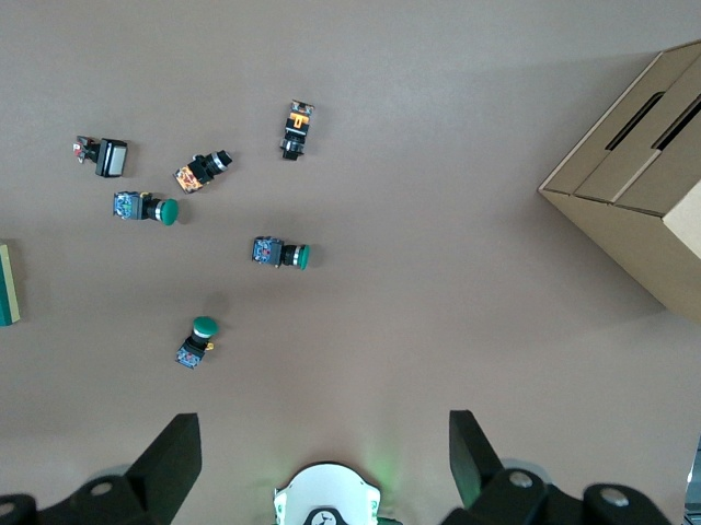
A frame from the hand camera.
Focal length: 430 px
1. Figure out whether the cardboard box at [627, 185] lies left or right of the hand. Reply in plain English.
To bring the tool in line with the cardboard box at [627, 185], nudge it right.
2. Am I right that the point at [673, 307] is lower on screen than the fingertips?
No.
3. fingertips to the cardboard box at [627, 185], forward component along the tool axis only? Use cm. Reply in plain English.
The fingertips would draw level with the cardboard box at [627, 185] after a forward move of 30.4 cm.
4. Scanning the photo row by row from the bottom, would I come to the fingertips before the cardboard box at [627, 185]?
Yes.
